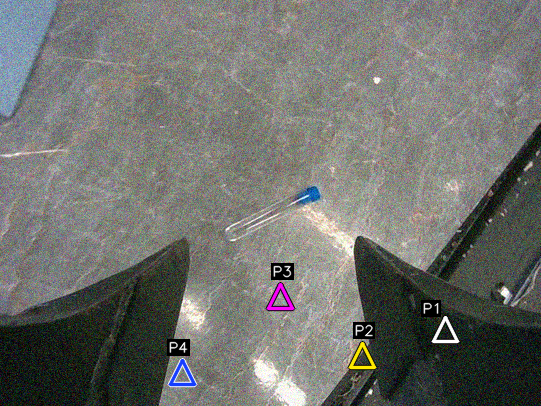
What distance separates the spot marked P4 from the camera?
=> roughly 255 millimeters
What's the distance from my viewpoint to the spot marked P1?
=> roughly 70 millimeters
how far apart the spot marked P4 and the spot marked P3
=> roughly 95 millimeters
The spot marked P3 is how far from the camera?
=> roughly 273 millimeters
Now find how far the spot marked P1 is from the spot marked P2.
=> roughly 235 millimeters
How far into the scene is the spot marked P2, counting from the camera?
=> roughly 279 millimeters
